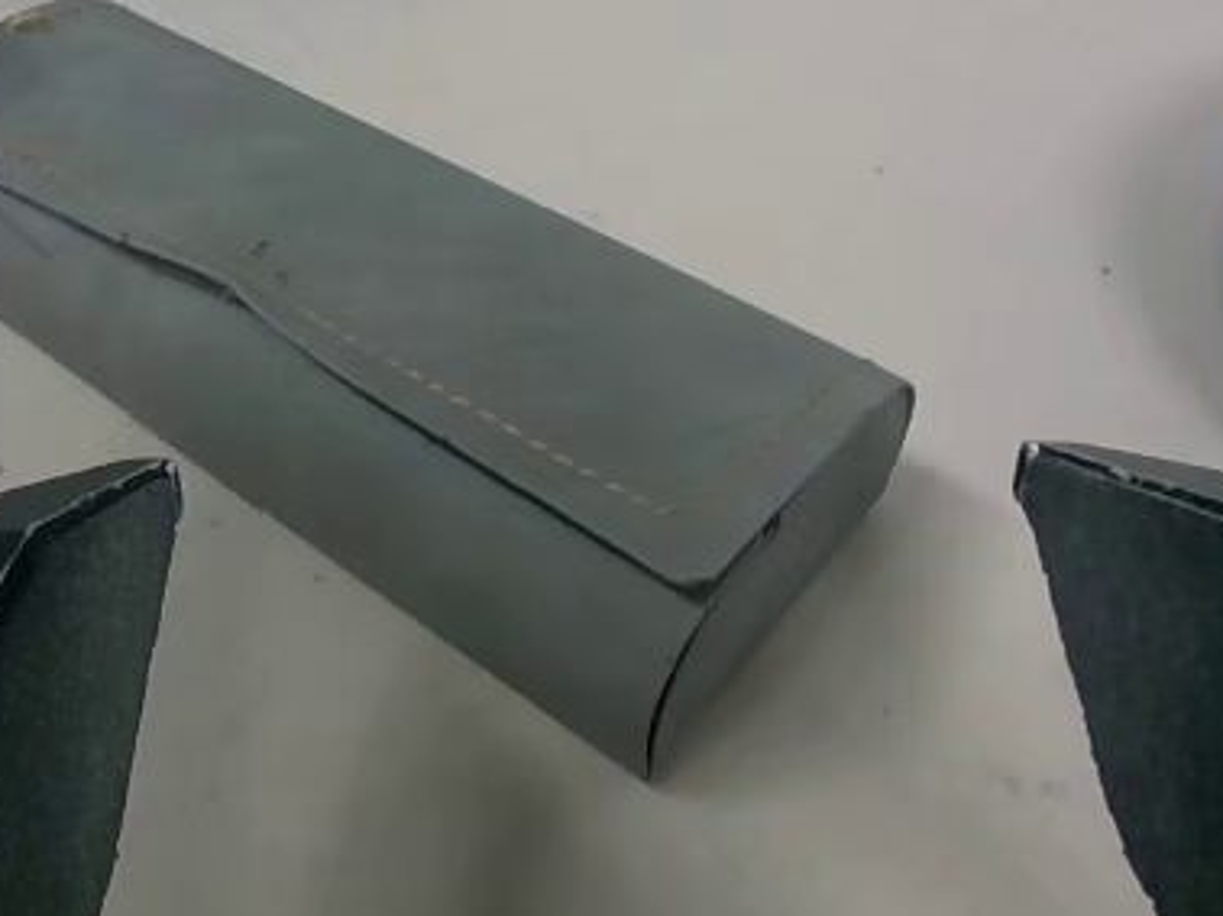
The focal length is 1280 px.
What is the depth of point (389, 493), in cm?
14.2
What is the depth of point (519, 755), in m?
0.147
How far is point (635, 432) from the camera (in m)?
0.138
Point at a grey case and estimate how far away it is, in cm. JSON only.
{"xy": [587, 461], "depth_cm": 13.5}
